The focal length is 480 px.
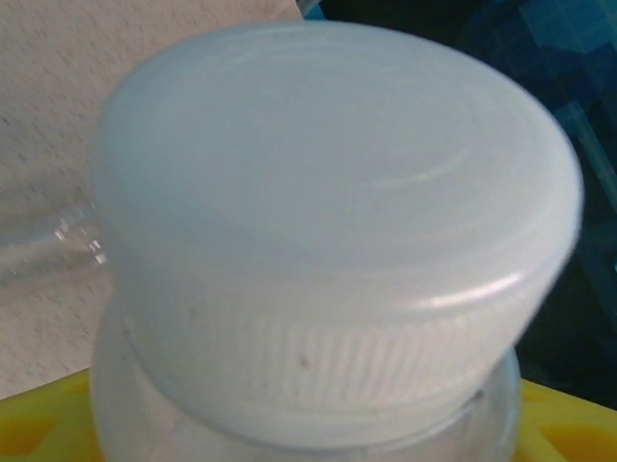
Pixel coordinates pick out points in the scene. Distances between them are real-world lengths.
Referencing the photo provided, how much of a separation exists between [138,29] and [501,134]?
499 millimetres

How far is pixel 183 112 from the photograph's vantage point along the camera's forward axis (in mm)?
60

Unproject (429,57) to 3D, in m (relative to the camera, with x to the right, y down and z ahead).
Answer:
(0.018, -0.026, 0.072)

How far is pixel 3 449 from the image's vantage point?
66 millimetres

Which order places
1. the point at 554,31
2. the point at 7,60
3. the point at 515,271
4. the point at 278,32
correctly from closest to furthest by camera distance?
the point at 515,271
the point at 278,32
the point at 7,60
the point at 554,31

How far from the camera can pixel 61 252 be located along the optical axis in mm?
355

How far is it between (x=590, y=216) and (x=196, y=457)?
1.966 feet

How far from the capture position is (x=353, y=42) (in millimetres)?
73

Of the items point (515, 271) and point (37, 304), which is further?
point (37, 304)

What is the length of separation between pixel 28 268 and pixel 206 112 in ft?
1.106

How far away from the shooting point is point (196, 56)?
6.7 cm

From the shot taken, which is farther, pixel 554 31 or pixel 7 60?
pixel 554 31

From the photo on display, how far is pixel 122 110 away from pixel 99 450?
0.046 m

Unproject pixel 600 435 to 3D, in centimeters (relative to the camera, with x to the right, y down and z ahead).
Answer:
(4.2, 2.9, 6.9)

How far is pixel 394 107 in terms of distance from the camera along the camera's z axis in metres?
0.064

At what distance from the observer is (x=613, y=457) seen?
2.59 inches

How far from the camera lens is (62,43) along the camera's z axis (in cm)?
41.5
